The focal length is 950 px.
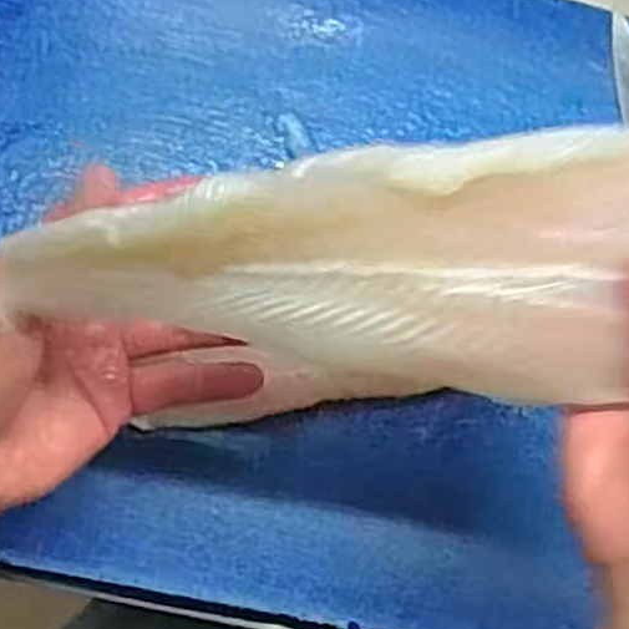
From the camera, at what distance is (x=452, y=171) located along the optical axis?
1.077 feet

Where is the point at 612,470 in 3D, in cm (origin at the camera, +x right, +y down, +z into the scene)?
(10.9, 5.7, 34.0)

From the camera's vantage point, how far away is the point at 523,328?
34.5 centimetres

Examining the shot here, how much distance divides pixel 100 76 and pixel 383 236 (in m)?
0.244

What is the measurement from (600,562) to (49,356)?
0.228 meters

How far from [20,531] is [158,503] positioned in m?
0.065

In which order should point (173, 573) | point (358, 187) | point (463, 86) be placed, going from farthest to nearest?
point (463, 86)
point (173, 573)
point (358, 187)

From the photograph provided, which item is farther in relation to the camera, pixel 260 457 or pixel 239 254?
pixel 260 457

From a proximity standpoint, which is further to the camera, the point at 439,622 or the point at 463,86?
the point at 463,86

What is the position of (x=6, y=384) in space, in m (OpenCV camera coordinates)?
(-0.109, 0.025, 0.346)

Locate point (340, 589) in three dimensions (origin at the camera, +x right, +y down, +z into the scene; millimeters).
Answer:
(13, 138, 469)

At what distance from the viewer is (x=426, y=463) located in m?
0.484

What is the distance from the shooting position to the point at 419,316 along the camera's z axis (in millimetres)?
343

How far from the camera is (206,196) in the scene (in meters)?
0.300

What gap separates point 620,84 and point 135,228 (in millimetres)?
365

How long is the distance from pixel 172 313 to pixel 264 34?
246mm

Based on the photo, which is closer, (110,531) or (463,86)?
(110,531)

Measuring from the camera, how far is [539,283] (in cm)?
34.2

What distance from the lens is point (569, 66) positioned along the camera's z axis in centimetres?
55.2

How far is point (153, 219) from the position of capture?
0.969 ft

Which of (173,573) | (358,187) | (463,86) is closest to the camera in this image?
(358,187)

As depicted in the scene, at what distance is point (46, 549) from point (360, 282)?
8.83 inches

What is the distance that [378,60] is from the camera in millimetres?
535
